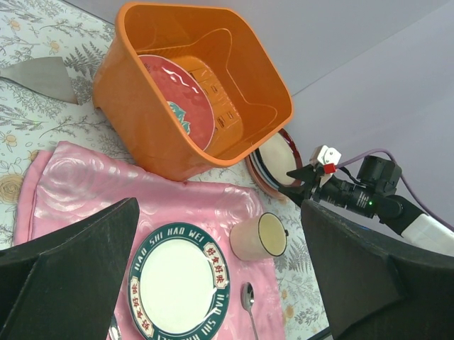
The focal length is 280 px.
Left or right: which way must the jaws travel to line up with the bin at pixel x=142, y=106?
left

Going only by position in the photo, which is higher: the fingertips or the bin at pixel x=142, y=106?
the bin at pixel x=142, y=106

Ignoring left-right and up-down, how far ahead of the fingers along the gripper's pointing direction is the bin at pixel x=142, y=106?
approx. 23.8 centimeters

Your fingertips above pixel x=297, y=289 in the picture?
yes

